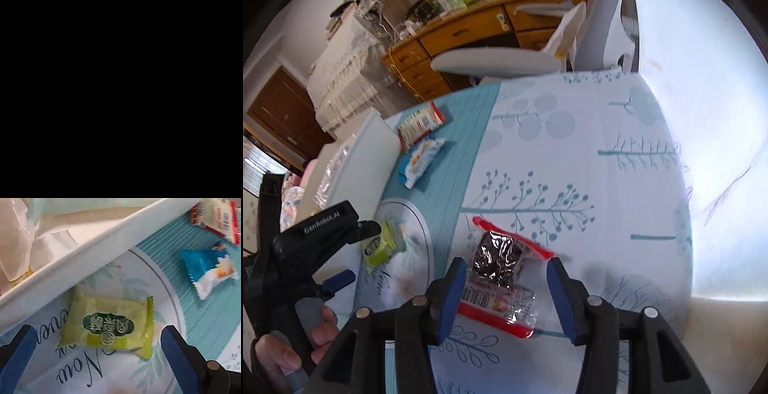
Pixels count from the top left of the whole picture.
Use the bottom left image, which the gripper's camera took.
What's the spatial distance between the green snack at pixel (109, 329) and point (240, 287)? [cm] 16.2
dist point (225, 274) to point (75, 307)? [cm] 14.8
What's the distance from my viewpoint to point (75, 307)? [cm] 12.3
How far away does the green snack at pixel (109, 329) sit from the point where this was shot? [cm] 12.6
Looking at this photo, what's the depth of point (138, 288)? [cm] 14.3
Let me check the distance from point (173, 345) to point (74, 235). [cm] 10.8
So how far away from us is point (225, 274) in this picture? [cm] 16.2
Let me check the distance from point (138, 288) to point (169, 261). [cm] 4.0
